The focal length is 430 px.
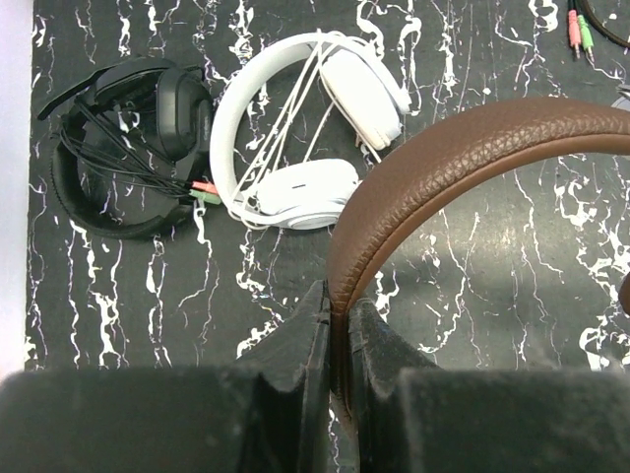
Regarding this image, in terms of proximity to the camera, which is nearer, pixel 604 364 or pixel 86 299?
pixel 604 364

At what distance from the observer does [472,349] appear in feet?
1.24

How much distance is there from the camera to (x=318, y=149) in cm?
43.0

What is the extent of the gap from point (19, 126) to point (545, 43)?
1.888ft

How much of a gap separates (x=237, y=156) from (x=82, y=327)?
0.24 metres

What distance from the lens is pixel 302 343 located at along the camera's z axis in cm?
9.0

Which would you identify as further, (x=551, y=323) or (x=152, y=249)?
(x=152, y=249)

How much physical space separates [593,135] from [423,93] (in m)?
0.34

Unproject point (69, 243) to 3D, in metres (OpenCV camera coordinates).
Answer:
(-0.265, 0.008, 0.479)

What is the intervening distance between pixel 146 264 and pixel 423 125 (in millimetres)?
317

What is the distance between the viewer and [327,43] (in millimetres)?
379

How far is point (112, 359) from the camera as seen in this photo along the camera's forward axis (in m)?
0.45

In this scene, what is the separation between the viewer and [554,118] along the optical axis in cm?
9.6

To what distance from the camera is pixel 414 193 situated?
0.10m

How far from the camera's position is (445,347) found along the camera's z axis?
383mm

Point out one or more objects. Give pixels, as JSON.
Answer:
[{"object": "black headphones", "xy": [134, 138]}, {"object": "white headphones", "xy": [301, 128]}]

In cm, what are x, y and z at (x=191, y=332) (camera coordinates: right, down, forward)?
(-12.3, 9.7, 43.8)

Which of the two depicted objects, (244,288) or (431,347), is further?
(244,288)
